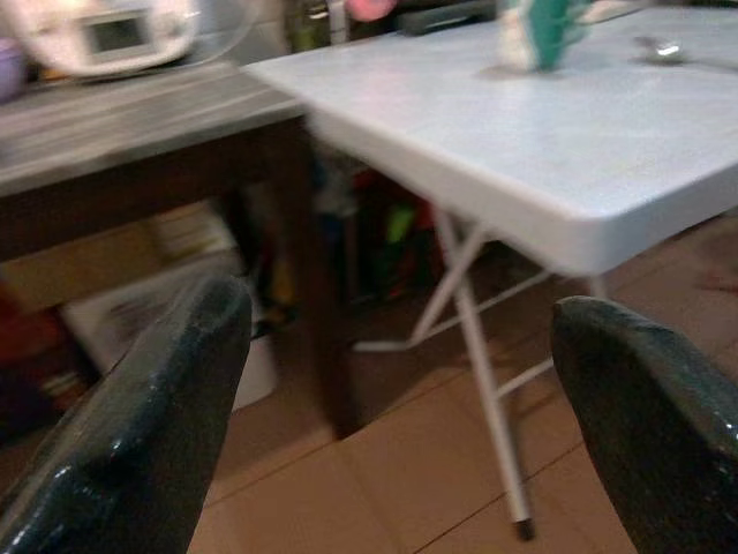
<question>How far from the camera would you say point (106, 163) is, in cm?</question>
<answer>Estimated at 52 cm.</answer>
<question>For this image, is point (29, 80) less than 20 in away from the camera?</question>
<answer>no</answer>
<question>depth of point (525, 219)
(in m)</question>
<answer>Point (525, 219) sits about 0.33 m away.</answer>
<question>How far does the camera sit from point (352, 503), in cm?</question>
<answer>Point (352, 503) sits about 90 cm away.</answer>
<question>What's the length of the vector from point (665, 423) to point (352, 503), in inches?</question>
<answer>~37 in</answer>
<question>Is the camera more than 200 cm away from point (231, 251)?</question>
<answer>no</answer>
